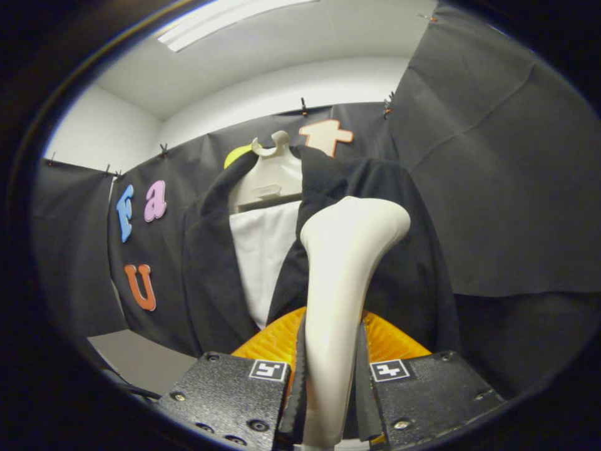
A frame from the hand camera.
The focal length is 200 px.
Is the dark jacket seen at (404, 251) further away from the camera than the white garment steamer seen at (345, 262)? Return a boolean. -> True
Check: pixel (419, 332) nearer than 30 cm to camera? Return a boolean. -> True
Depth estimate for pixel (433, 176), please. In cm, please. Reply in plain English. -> From where the picture was taken, pixel (433, 176) is about 42.2 cm away.
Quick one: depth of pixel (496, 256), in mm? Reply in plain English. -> From the viewpoint of this photo, pixel (496, 256) is 226 mm away.
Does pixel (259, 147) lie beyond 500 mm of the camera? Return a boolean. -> False
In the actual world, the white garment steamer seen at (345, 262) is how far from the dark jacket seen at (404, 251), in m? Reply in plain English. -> A straight line from the white garment steamer seen at (345, 262) to the dark jacket seen at (404, 251) would be 0.113 m long.
